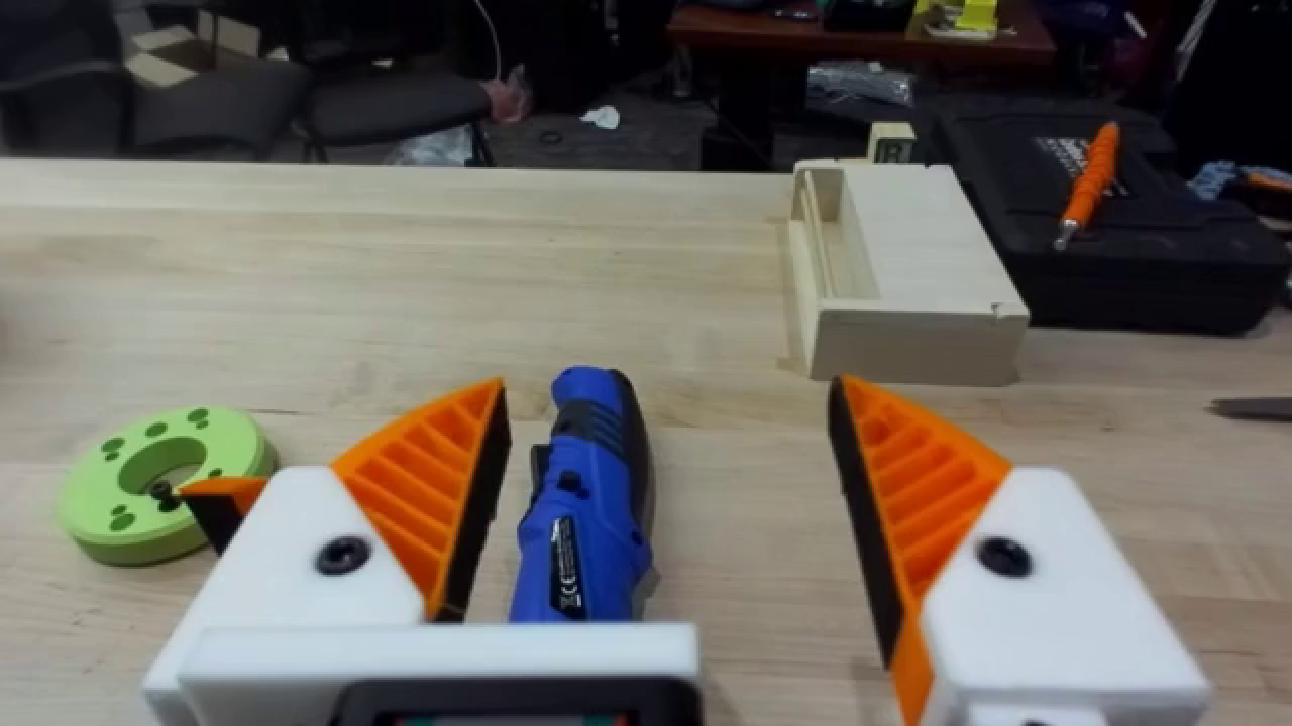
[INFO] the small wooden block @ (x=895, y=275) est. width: 14.3 cm.
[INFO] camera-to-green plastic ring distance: 33.7 cm.
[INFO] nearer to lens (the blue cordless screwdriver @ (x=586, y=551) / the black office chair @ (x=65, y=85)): The blue cordless screwdriver.
